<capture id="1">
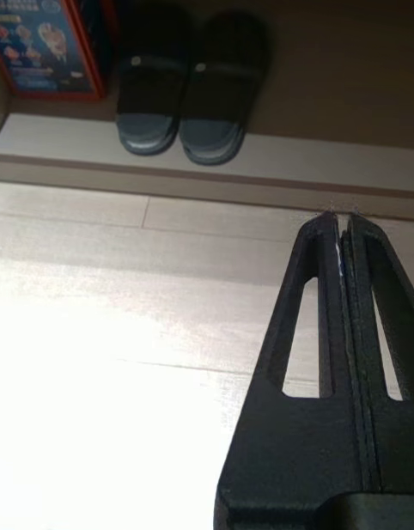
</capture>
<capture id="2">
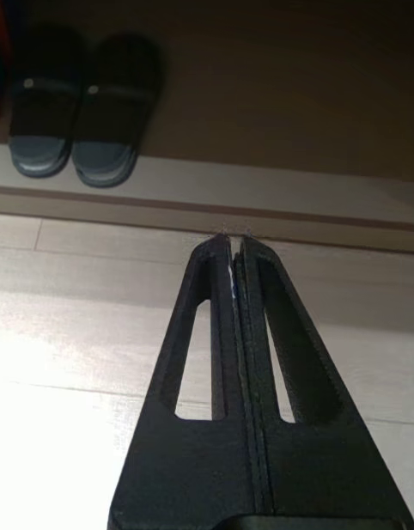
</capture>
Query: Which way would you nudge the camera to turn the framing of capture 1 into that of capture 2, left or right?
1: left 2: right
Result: 2: right
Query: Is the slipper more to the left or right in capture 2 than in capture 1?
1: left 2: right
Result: 1: left
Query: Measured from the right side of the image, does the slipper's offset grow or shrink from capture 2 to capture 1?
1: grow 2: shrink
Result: 2: shrink
